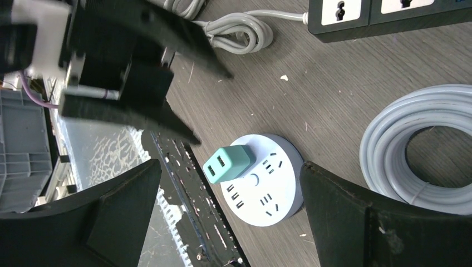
If the photo were flipped vertically, which side would the black power strip be on, left or right?
right

If this photo were rotated a quarter turn clockwise, would the black power strip end up above or below the teal plug?
below

If a level laser beam moves upward across the image from its bottom, which of the teal plug or the black power strip does it cross first?
the teal plug

